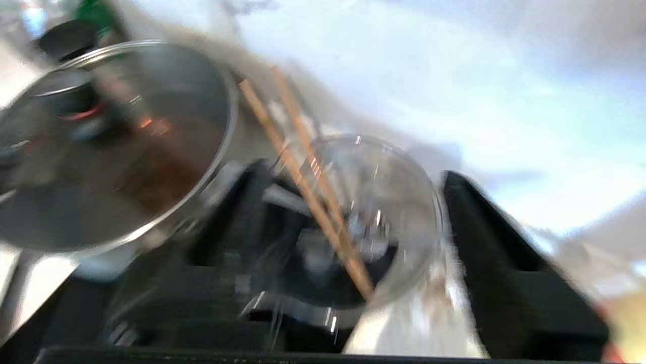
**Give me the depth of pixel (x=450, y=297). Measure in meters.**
Pixel (x=450, y=297) sits about 0.322m away.

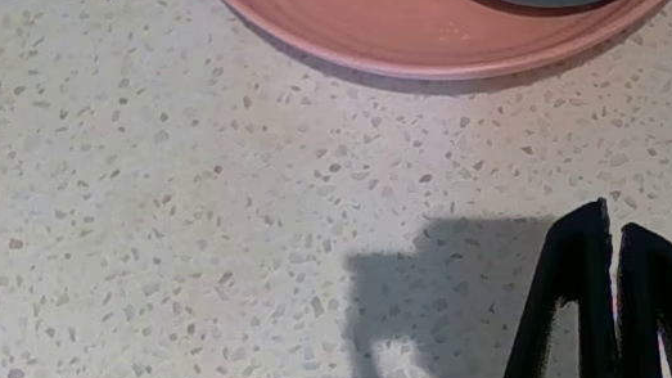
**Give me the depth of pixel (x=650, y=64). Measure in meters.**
Pixel (x=650, y=64) sits about 0.275m away.

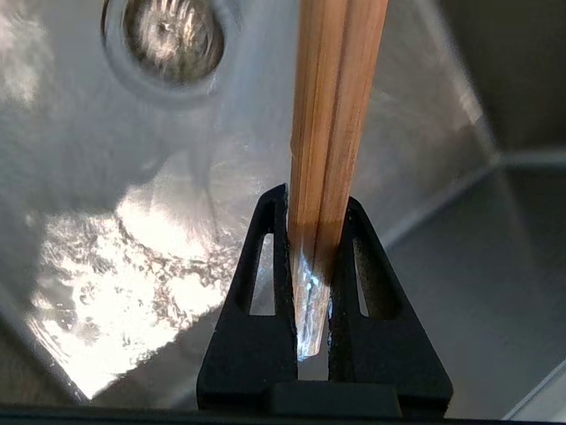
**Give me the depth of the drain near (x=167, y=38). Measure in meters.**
The drain near (x=167, y=38) sits about 0.303m away.

